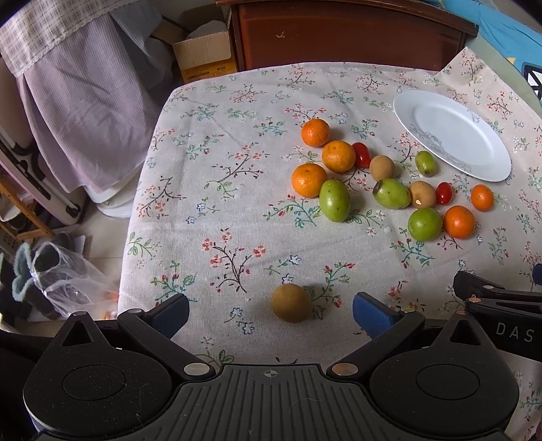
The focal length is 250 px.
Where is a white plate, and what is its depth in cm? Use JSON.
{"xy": [450, 130], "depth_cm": 28.5}
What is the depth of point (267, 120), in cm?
30.7
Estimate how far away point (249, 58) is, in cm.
36.2
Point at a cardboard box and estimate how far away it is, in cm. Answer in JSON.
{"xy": [202, 57], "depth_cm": 44.1}
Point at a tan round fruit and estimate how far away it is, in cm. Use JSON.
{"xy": [290, 300], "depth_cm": 16.5}
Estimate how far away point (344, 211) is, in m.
0.21
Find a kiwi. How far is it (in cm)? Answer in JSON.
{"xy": [424, 196], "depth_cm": 20.6}
